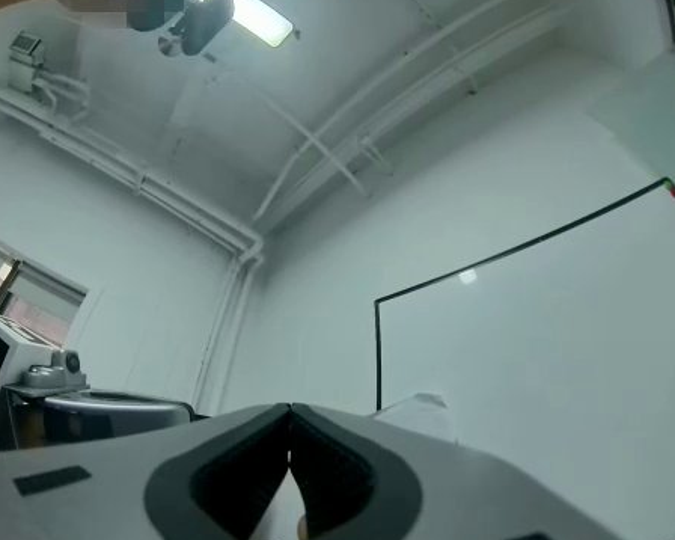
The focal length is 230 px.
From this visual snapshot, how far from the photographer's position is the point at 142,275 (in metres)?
1.581

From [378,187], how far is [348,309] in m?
1.158

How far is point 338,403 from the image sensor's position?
47.56 inches

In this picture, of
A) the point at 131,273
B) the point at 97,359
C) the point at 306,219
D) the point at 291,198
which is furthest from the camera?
the point at 306,219

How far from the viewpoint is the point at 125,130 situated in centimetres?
175.7

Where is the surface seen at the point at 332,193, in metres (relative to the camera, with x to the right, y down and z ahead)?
(-0.045, -0.890, 2.639)

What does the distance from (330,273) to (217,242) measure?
134.9 centimetres

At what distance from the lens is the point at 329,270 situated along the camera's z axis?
1.942m

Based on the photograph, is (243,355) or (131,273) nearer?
(131,273)

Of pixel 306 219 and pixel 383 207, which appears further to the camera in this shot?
pixel 306 219

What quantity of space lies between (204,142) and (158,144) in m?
0.603

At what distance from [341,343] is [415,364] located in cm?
77.1

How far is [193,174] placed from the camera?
2.386 meters

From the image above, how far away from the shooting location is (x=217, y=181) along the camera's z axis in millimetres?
2528

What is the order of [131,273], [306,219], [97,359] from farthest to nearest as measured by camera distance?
[306,219]
[131,273]
[97,359]

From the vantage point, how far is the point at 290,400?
145.1 centimetres

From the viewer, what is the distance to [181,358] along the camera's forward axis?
1574 mm

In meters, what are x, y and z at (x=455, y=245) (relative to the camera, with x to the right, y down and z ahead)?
(0.664, -0.144, 1.260)

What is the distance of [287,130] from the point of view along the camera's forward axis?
215.6 cm

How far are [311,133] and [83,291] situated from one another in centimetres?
226.3

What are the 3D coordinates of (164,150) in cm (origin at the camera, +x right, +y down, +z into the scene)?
(-196.8, -151.5, 208.0)

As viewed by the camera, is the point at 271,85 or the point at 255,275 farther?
the point at 255,275

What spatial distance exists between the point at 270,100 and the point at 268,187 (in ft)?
4.084
